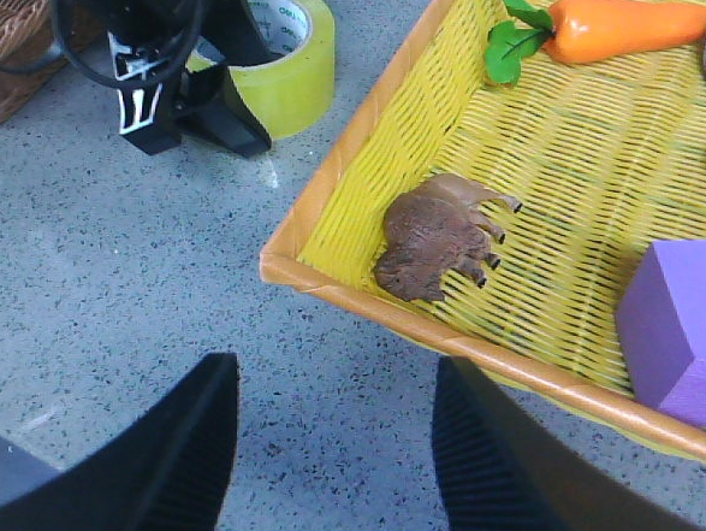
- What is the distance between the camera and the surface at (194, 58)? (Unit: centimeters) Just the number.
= 34.8
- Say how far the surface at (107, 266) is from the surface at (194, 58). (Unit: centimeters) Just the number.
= 13.2
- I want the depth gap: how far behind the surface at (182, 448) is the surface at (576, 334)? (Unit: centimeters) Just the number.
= 21.9
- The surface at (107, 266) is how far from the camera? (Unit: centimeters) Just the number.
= 32.7
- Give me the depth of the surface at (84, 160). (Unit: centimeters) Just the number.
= 36.8
